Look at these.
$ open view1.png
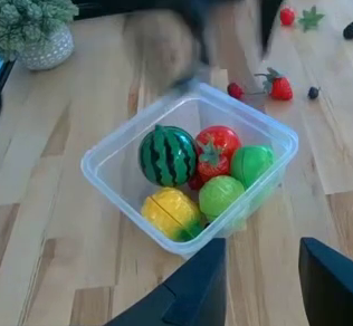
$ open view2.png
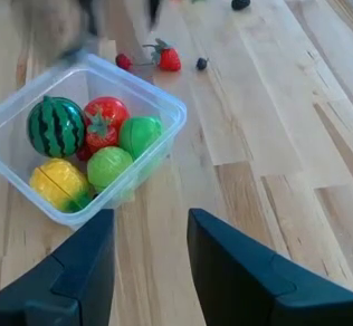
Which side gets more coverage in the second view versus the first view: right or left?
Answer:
right
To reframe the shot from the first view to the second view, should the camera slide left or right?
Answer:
right
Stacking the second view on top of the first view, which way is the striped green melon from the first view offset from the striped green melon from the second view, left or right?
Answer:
right
